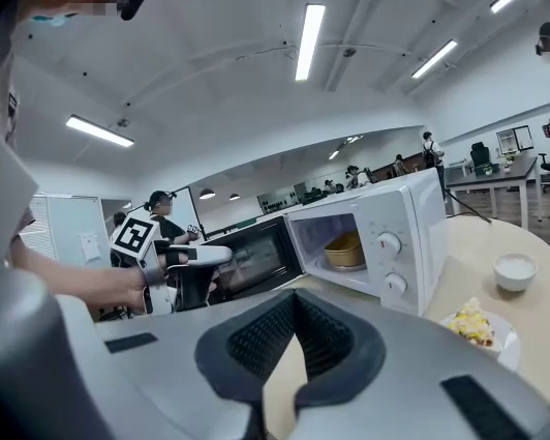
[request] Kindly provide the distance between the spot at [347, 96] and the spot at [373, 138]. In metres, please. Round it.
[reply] 1.65 m
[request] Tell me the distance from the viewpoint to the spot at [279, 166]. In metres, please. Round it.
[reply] 4.25 m
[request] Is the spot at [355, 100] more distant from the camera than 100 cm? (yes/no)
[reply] yes
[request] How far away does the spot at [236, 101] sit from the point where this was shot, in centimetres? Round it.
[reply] 277 cm
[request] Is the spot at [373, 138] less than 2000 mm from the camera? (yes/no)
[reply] no
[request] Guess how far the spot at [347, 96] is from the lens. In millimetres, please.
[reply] 2727 mm
